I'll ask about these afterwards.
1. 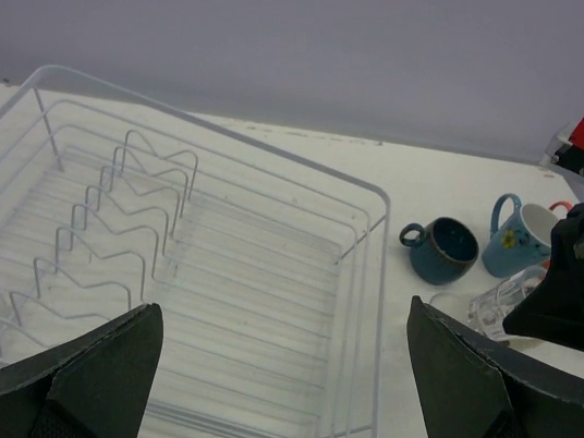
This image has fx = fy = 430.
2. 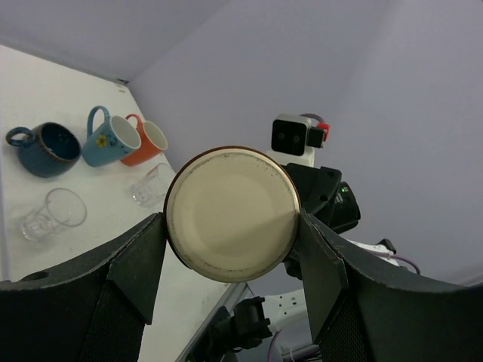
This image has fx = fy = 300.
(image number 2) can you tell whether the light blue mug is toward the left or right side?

left

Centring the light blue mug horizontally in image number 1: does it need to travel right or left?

left

